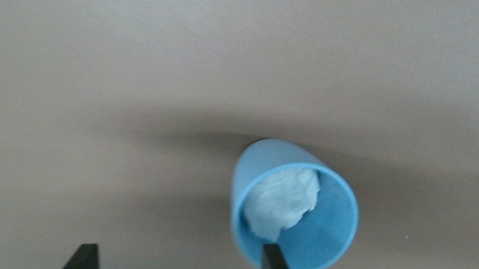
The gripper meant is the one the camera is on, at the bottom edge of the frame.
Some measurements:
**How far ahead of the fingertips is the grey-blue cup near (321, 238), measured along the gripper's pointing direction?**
9.3 centimeters

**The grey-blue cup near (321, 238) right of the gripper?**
Yes

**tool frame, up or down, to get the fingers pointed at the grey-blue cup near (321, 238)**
Down

